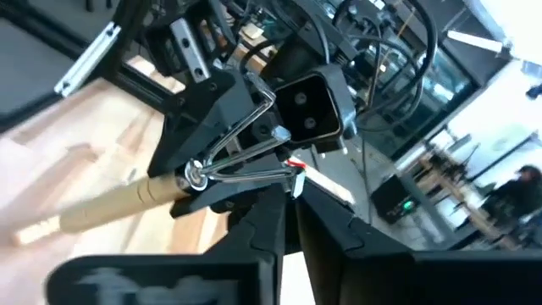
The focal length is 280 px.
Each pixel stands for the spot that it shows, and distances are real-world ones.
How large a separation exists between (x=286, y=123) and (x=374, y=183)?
14.401ft

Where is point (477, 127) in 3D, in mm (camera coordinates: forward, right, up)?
(3946, 3000, 332)

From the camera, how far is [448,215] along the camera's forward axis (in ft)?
10.808

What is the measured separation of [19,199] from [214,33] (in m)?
0.280

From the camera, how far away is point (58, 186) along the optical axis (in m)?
0.323

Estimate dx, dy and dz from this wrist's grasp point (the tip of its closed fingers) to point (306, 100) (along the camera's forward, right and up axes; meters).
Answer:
(0.088, 0.015, 0.054)

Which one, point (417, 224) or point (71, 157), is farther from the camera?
point (417, 224)

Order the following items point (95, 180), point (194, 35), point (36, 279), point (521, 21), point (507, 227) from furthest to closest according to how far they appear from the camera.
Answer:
1. point (521, 21)
2. point (507, 227)
3. point (95, 180)
4. point (36, 279)
5. point (194, 35)

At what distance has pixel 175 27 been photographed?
0.187 metres

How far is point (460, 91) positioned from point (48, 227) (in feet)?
16.682

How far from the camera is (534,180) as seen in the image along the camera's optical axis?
9.792ft

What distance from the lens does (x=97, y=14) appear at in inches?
100.12

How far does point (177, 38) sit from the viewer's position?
190 millimetres

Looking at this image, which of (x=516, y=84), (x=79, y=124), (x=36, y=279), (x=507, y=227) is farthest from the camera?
(x=516, y=84)

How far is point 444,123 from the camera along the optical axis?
14.154ft

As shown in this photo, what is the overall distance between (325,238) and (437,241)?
382.0 cm

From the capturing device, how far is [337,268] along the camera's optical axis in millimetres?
64

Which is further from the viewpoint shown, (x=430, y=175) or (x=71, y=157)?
(x=430, y=175)

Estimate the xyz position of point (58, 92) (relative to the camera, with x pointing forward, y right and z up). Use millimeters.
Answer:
(427, -331, 90)

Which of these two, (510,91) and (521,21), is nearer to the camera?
(521,21)

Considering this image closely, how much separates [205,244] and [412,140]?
16.195 feet

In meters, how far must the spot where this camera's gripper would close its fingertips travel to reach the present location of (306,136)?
0.097

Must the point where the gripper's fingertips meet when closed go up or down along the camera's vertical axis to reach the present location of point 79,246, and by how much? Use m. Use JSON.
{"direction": "down", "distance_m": 0.084}

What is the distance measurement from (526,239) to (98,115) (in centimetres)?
382.7

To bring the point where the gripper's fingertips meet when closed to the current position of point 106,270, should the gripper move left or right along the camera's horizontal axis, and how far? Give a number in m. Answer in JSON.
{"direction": "left", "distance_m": 0.032}

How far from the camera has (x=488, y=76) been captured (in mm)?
3930

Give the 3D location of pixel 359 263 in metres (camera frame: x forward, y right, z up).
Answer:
(0.053, 0.017, -0.022)
